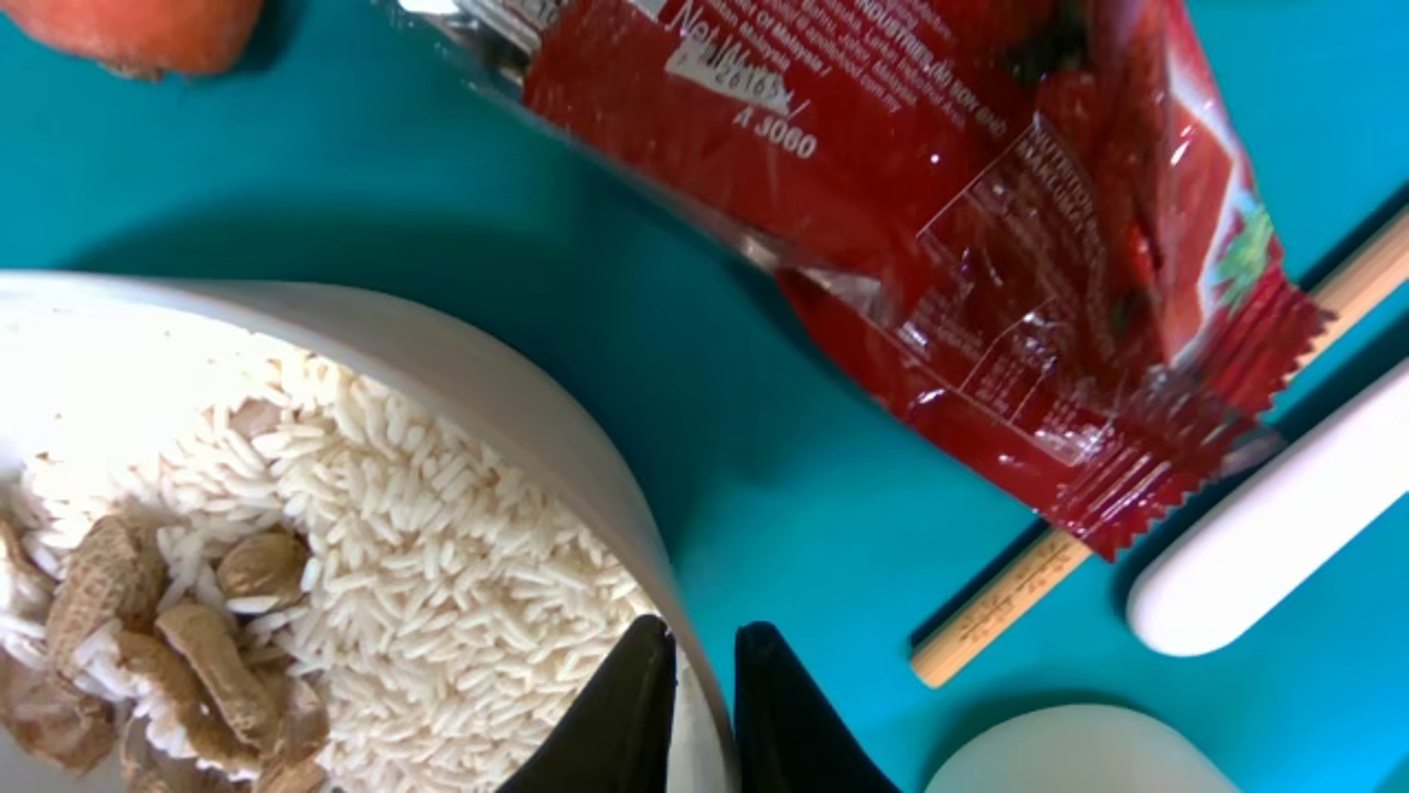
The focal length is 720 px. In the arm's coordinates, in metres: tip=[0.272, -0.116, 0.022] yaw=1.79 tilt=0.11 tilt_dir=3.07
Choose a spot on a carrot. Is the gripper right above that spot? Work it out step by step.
Carrot: pixel (148, 36)
Spot straight below the gripper: (696, 548)
Offset right in the image ≈ -0.056 m
Offset up in the image ≈ 0.073 m
Image right, in the arm's axes = (cos(yaw), sin(yaw)) = (cos(1.79), sin(1.79)) = (-0.217, 0.976)
Image up, in the arm's axes = (-sin(yaw), cos(yaw)) = (-0.976, -0.217)
Move = offset right × image right + offset up × image up = -0.056 × (-0.217, 0.976) + 0.073 × (-0.976, -0.217) = (-0.059, -0.070) m
Target = tip + move = (0.272, -0.116) + (-0.059, -0.070) = (0.213, -0.186) m
Length of the move = √((-0.059)² + (-0.070)²) = 0.092 m
Lined up (within 0.02 m)? 0.092 ≥ 0.02, so no
